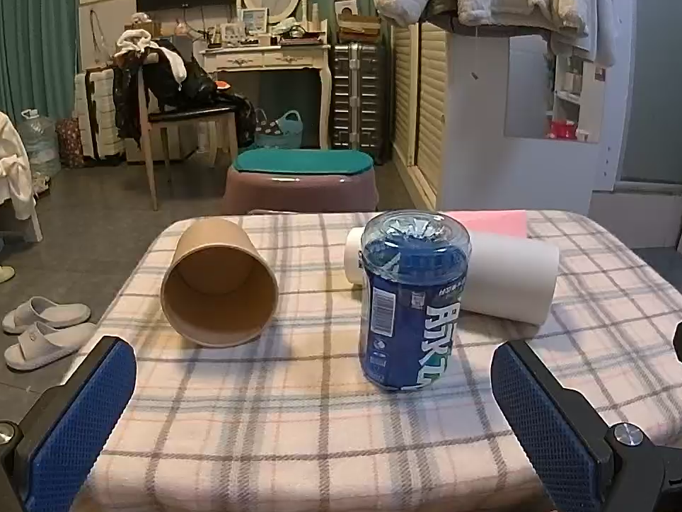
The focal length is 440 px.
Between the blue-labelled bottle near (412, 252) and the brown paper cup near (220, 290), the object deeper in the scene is the brown paper cup.
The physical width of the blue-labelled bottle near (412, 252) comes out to 2.4 inches.
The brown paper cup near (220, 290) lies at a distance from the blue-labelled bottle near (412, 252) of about 7.9 inches.
